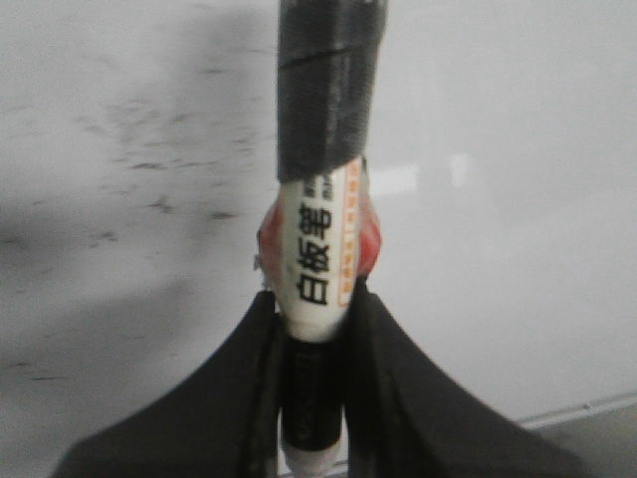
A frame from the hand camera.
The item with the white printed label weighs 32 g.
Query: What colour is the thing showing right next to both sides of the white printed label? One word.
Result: Red
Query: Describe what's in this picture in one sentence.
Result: A whiteboard marker with a white label and dark ends is up close in front of the camera, by dark gripper fingers, with a smudged pale surface behind it.
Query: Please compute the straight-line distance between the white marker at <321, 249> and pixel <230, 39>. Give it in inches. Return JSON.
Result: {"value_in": 3.0}
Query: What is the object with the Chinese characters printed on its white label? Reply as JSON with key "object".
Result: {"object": "whiteboard marker"}
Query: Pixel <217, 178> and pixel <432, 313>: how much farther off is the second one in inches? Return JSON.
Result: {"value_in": 3.0}
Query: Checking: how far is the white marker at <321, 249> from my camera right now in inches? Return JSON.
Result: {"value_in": 3.8}
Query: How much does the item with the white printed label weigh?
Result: It weighs 32 g.
